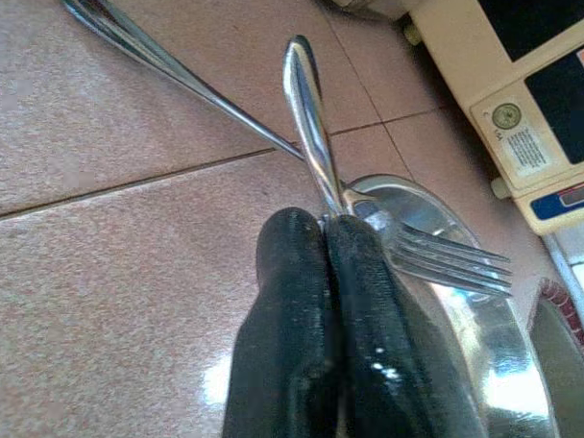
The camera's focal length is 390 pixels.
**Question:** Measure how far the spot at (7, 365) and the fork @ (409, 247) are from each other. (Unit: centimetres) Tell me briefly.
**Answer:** The distance of the spot at (7, 365) from the fork @ (409, 247) is about 12.5 centimetres.

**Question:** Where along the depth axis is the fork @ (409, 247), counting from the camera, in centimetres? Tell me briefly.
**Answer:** The depth of the fork @ (409, 247) is 14.5 centimetres.

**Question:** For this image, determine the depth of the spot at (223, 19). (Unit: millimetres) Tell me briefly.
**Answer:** The range from the camera to the spot at (223, 19) is 182 millimetres.

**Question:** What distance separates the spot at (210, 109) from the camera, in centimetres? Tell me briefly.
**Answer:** The spot at (210, 109) is at a depth of 15.6 centimetres.

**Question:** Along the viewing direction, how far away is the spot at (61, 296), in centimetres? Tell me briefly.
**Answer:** Measured from the camera, the spot at (61, 296) is 10.1 centimetres away.

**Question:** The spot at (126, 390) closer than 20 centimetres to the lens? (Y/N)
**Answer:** Y

